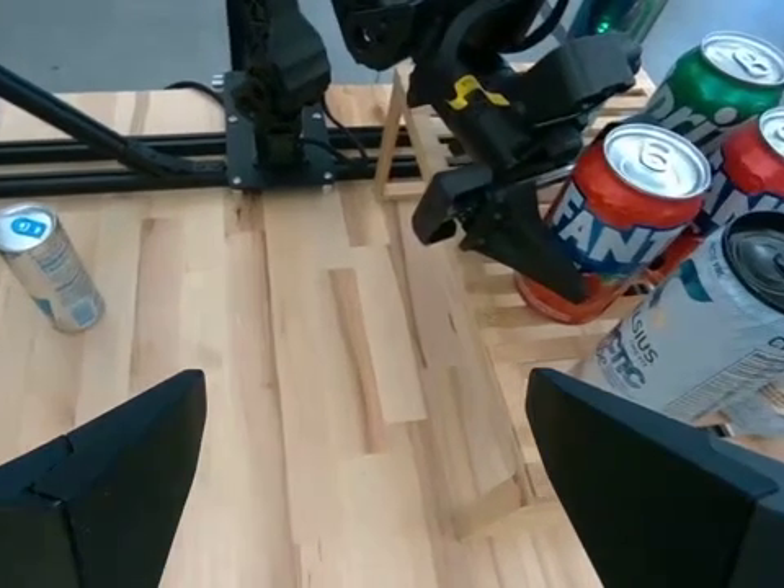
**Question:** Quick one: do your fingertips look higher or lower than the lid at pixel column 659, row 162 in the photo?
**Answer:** lower

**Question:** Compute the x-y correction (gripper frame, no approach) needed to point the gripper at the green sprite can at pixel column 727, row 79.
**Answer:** 23.5 centimetres right and 6.8 centimetres up

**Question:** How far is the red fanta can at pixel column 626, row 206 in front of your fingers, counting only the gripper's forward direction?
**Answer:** 16.7 centimetres

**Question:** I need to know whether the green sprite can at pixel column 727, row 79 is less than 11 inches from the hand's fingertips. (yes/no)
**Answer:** no

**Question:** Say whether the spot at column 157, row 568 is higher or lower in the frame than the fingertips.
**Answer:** lower

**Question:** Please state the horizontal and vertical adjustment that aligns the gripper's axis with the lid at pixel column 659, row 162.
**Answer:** 16.1 centimetres right and 2.6 centimetres up

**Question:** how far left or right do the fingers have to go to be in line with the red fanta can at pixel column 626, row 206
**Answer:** 14.2 centimetres right

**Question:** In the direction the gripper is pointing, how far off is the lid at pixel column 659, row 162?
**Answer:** 18.0 centimetres

